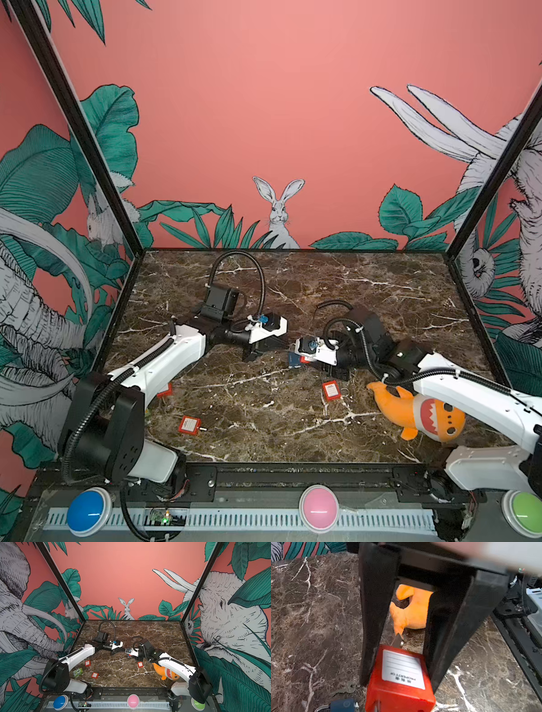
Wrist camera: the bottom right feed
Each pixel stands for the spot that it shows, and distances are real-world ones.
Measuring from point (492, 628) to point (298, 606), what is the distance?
40.4 cm

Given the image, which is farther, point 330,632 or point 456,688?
point 330,632

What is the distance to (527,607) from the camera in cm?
41.1

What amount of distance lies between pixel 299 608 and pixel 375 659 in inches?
15.47

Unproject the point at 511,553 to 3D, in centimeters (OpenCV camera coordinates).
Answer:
(1.9, -1.2, 4.3)

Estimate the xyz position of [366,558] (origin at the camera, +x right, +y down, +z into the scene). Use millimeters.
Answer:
(-20, -30, 100)

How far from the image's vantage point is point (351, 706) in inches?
10.68

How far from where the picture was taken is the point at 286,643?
1.209 feet

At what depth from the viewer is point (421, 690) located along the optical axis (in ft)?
0.394

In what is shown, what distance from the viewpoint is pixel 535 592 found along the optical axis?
0.460 metres

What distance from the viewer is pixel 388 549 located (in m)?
0.102

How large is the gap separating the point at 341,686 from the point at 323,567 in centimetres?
36.3

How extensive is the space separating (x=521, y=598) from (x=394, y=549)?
15.37 inches

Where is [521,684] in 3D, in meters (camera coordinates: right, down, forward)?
(0.164, 0.081, 0.319)

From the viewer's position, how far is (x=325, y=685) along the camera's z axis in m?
0.309

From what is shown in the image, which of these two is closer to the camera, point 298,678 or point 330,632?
point 298,678

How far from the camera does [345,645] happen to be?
367 millimetres

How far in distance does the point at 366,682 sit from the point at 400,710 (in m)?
0.026

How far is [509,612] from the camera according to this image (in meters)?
0.411

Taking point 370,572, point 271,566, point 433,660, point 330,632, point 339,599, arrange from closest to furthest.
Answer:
point 370,572, point 433,660, point 330,632, point 339,599, point 271,566

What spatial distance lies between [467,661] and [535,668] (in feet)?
0.317

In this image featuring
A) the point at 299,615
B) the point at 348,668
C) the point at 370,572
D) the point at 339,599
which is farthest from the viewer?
the point at 339,599

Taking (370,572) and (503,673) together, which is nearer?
(370,572)
